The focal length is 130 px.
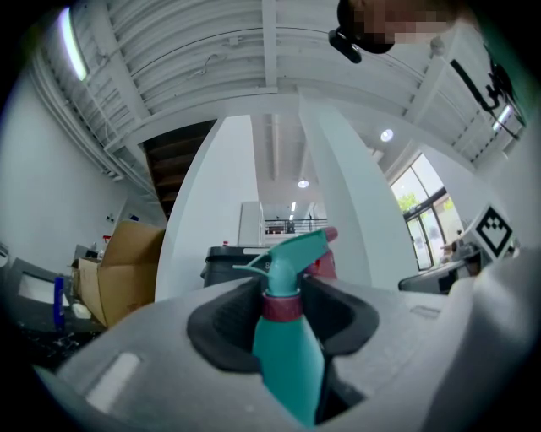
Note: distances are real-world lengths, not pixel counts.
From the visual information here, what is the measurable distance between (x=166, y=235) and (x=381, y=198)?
0.987 meters

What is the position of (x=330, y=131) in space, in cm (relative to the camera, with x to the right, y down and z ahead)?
(28.1, -42.7, 55.3)

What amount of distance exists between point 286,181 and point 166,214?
5.227 m

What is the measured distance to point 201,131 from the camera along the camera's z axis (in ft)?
4.381

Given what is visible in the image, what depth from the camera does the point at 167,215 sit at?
6.011ft

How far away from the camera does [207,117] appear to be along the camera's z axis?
42.63 inches

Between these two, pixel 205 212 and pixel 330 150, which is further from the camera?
pixel 205 212

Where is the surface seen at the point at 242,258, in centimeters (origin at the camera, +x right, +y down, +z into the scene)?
(-14.5, 19.1, 52.3)

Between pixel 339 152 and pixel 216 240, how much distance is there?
3.359 feet

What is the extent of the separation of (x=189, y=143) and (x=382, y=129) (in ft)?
19.029

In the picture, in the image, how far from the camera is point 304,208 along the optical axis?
6.207 meters

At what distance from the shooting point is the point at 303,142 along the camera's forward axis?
458.4 cm

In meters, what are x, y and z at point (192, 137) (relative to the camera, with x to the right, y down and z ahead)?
(-1.071, -0.987, 1.319)

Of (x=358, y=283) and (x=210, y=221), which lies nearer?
(x=358, y=283)

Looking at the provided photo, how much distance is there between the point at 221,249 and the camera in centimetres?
50.3

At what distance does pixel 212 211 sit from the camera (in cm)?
93.2

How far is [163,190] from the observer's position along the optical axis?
5.583 ft

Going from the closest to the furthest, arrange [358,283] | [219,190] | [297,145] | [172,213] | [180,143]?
[358,283]
[172,213]
[219,190]
[180,143]
[297,145]

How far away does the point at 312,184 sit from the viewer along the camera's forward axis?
20.477 ft

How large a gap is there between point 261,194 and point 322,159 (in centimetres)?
572.8

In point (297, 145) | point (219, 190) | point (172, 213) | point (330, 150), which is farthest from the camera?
point (297, 145)

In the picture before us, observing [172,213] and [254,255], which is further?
[172,213]

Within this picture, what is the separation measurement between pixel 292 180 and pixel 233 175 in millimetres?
5030
